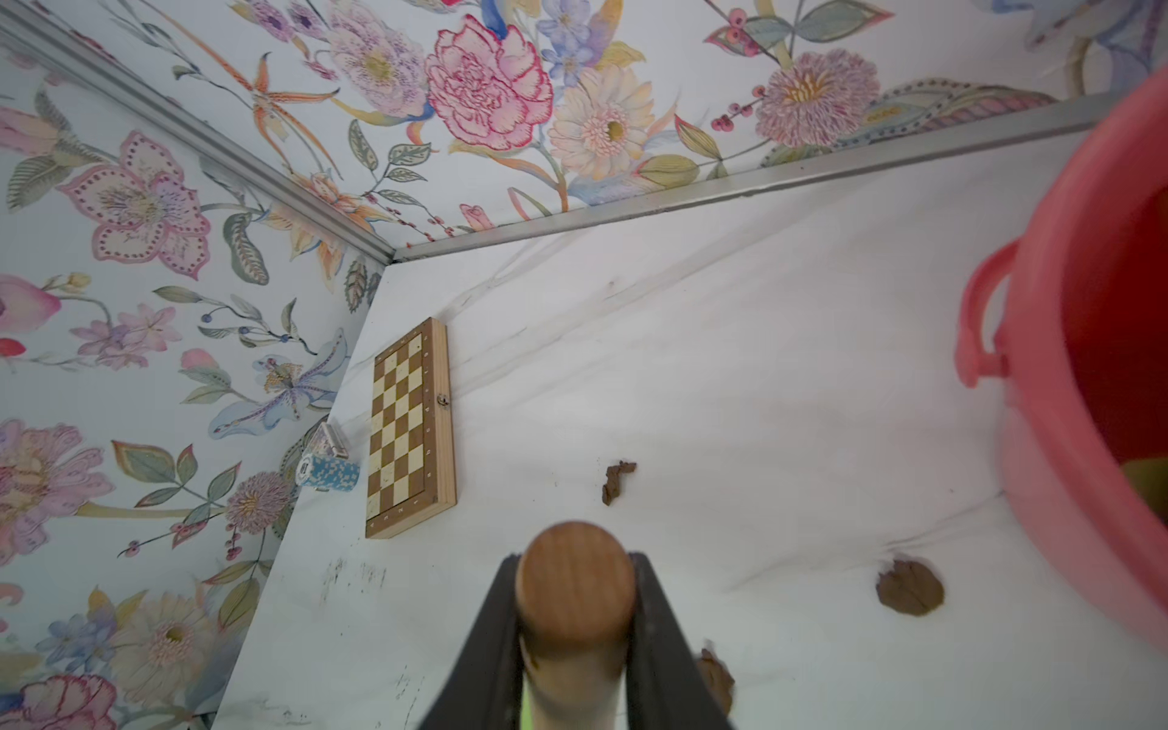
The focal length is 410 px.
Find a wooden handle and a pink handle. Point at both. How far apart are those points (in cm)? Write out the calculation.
Wooden handle: at (573, 579), depth ≈ 7.2 cm
Pink handle: at (979, 363), depth ≈ 12.9 cm
Offset in the image plane ≈ 13.4 cm
Depth offset = 12.9 - 7.2 = 5.7 cm
Total distance = √(offset in the image plane² + depth offset²) = √(13.4² + 5.7²) = 14.6 cm
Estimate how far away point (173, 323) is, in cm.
58.0
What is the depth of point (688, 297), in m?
0.387
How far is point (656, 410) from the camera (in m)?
0.366
